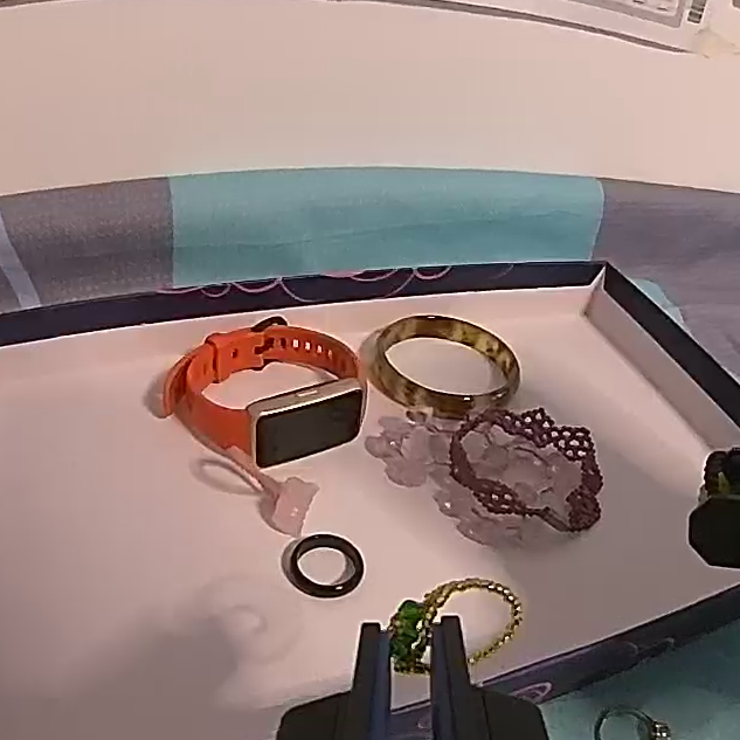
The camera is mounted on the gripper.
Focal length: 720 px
Is the orange watch at (277,429) more than 4 centimetres wide, edge to edge?
[a] Yes
[b] No
a

